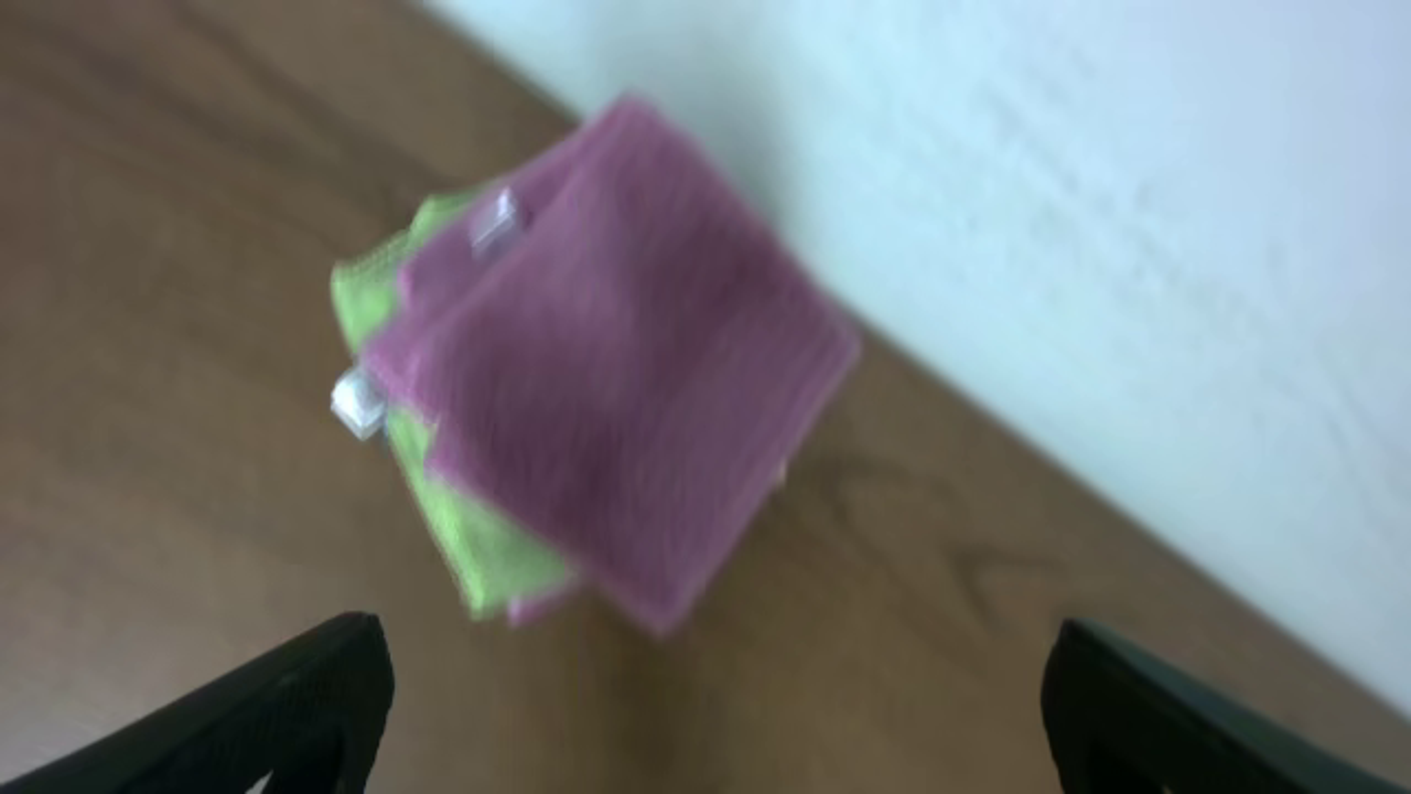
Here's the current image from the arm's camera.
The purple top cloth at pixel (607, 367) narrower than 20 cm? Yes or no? Yes.
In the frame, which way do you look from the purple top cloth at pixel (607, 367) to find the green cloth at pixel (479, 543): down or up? down
